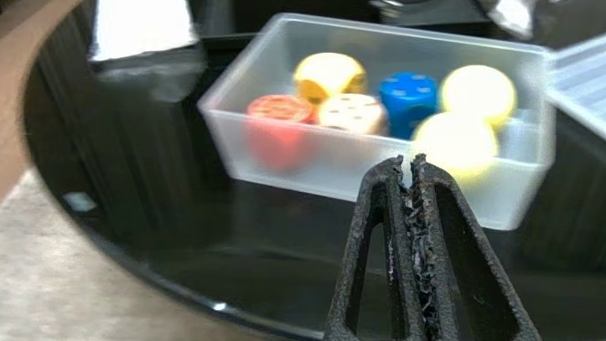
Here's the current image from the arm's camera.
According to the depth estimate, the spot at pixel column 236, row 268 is 40 centimetres from the camera.
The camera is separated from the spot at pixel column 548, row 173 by 46 centimetres.
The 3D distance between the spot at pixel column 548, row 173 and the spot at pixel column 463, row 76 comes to 11 centimetres.
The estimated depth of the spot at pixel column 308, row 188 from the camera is 45 centimetres.
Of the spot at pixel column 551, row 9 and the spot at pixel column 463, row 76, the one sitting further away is the spot at pixel column 551, row 9.
